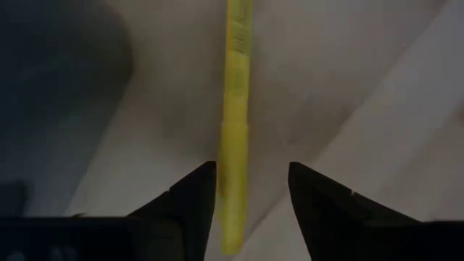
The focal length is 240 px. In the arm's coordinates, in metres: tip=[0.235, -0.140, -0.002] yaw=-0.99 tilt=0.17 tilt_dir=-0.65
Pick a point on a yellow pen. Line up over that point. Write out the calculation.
Yellow pen: pixel (233, 173)
Spot straight below the gripper: (252, 168)
Offset right in the image ≈ -0.010 m
Offset up in the image ≈ 0.001 m
Image right, in the arm's axes = (cos(yaw), sin(yaw)) = (cos(-0.99), sin(-0.99)) = (0.549, -0.836)
Image up, in the arm's axes = (-sin(yaw), cos(yaw)) = (0.836, 0.549)
Move = offset right * image right + offset up * image up = -0.010 * (0.549, -0.836) + 0.001 * (0.836, 0.549) = (-0.005, 0.009) m
New position = tip + move = (0.235, -0.140) + (-0.005, 0.009) = (0.230, -0.131) m
Length of the move = sqrt((-0.005)^2 + 0.009^2) = 0.010 m
Lined up before moving (within 0.02 m)? 0.010 < 0.02, so yes
